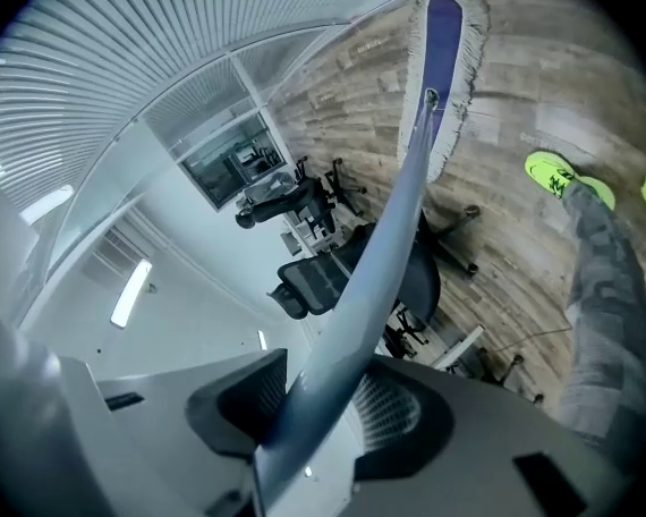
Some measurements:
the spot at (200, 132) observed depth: 91.2 inches.
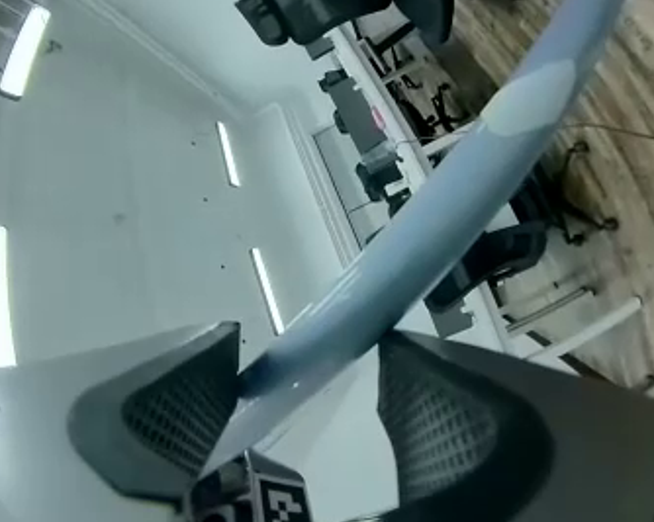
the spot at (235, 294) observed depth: 170.6 inches.
